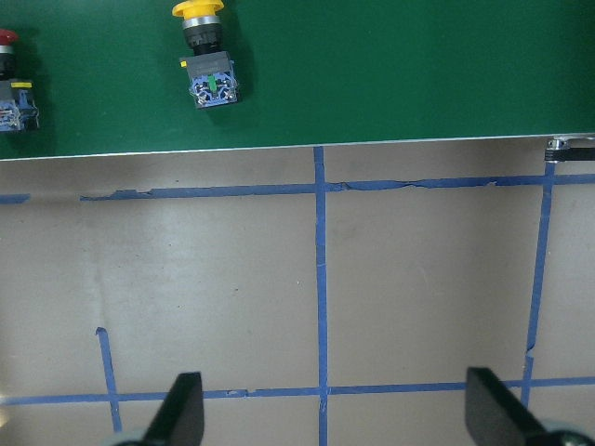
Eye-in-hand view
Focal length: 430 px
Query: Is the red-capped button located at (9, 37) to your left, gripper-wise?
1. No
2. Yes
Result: 2. Yes
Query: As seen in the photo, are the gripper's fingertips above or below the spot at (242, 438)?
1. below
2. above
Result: 2. above
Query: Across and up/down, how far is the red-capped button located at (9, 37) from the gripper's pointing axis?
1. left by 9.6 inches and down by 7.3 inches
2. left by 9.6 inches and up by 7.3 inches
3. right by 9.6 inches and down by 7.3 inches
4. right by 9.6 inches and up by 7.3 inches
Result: 2. left by 9.6 inches and up by 7.3 inches
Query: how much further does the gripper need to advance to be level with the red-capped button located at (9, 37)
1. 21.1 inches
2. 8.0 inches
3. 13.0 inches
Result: 2. 8.0 inches
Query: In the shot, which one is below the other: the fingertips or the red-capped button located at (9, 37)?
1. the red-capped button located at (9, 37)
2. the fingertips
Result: 2. the fingertips
